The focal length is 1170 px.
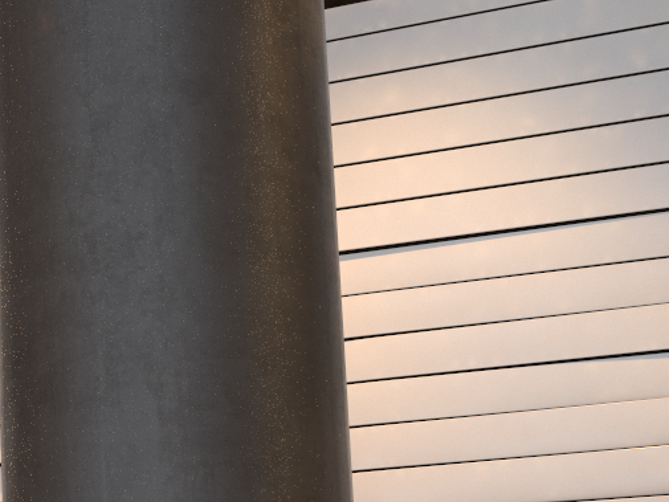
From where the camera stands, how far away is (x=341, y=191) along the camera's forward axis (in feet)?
16.1

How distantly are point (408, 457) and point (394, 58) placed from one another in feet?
5.36

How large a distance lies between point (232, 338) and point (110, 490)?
18 cm

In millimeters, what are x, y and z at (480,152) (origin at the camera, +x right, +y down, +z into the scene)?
(573, -378, 4783)

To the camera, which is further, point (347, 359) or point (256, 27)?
point (347, 359)

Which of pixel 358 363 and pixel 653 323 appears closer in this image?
pixel 653 323

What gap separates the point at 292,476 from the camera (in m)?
1.11

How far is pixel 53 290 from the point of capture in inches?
44.4

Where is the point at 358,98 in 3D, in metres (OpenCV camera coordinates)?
(0.09, -0.61, 4.97)

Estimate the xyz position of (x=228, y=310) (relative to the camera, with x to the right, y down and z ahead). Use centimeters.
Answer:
(-10, 6, 111)

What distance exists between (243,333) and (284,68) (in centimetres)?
29

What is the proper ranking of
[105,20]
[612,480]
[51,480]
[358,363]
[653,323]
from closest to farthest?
[51,480] < [105,20] < [612,480] < [653,323] < [358,363]

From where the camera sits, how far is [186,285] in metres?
1.11

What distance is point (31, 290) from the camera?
1.15 metres

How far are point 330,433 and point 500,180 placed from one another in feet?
12.0

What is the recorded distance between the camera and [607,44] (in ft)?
15.6

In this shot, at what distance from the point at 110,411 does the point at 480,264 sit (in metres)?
3.71

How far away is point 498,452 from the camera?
4418 mm

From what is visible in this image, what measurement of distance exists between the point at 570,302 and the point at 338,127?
1.20 metres

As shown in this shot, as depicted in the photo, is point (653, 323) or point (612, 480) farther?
point (653, 323)

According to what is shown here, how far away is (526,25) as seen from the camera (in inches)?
191

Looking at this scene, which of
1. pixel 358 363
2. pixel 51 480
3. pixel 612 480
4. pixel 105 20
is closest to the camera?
pixel 51 480

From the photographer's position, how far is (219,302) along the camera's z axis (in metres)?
1.11
